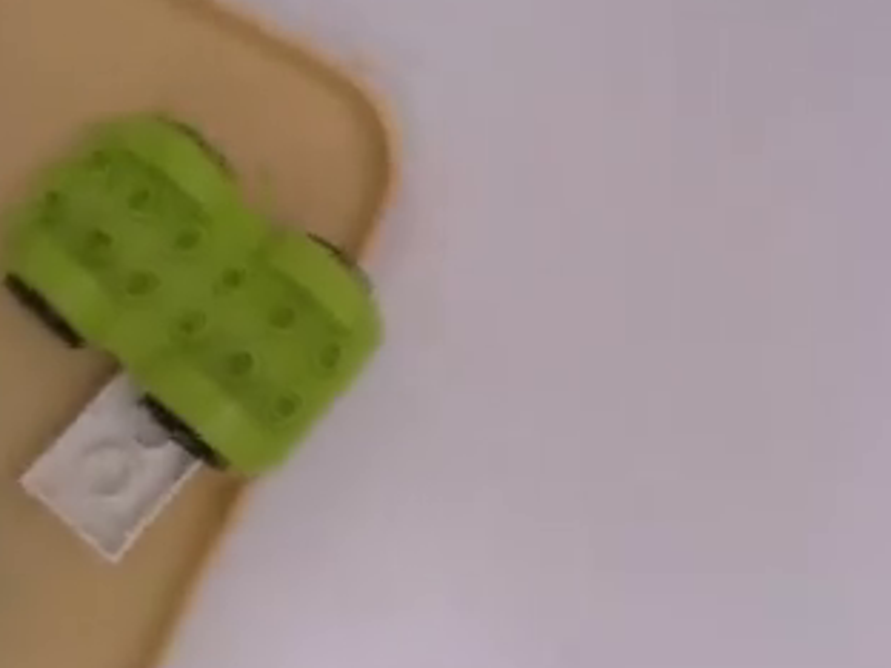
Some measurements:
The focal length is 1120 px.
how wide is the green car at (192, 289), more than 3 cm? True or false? true
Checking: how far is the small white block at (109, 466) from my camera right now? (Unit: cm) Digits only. 29.2
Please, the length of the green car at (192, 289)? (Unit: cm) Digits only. 9.8
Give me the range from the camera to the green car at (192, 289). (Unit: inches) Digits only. 11.2
